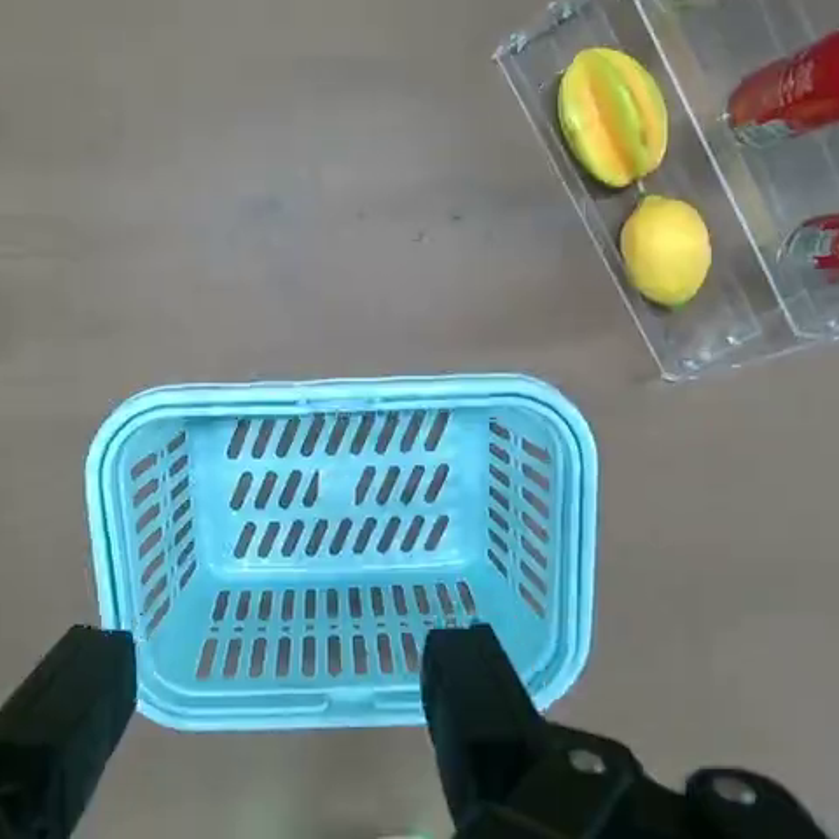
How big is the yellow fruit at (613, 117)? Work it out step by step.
Physical size ≈ 10.2 cm
Opposite edges: (581, 51), (642, 175)
Apparent size = sqrt((642 - 581)^2 + (175 - 51)^2) = 138 px
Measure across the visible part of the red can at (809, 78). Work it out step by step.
Physical size ≈ 4.7 cm
Opposite edges: (797, 53), (831, 123)
Apparent size = sqrt((831 - 797)^2 + (123 - 53)^2) = 78 px
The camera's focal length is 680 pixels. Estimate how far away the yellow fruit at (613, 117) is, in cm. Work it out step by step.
Distance from the camera = focal length * physical size / apparent size = 680 * 10.2 / 138 = 50.3 cm
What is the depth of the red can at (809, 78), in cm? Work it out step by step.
Distance from the camera = focal length * physical size / apparent size = 680 * 4.7 / 78 = 41.0 cm
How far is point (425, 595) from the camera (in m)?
0.589
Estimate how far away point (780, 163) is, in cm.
55.4
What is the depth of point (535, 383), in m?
0.416
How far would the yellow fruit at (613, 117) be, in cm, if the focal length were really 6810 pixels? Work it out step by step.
Distance from the camera = focal length * physical size / apparent size = 6810 * 10.2 / 138 = 503.3 cm
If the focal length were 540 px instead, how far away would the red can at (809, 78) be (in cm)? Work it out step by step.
Distance from the camera = focal length * physical size / apparent size = 540 * 4.7 / 78 = 32.5 cm
